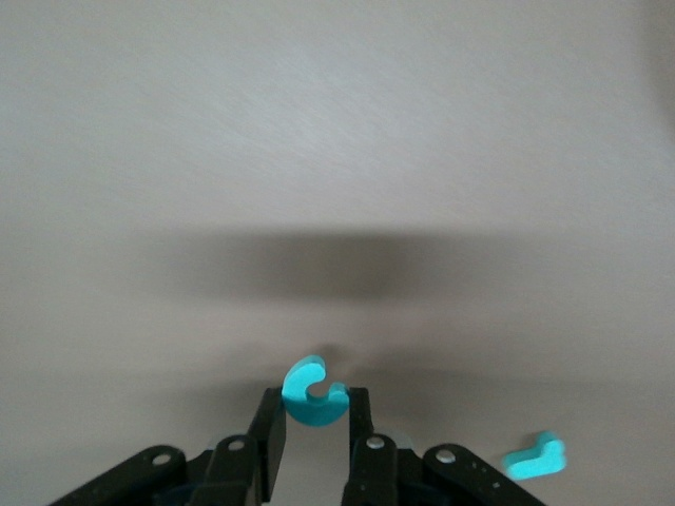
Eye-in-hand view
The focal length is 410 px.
The spot at pixel <197, 300> is how far from the camera in cm?
=> 17.8 cm
What distance is the spot at pixel <577, 288> from the camera at in cm?
=> 17.7 cm
If I drew a straight line from the spot at pixel <290, 97> to the spot at pixel <577, 288>, how long would it be in cm?
=> 14.6 cm
is the spot at pixel <269, 490> nearer to camera compared to the spot at pixel <532, 315>
=> yes
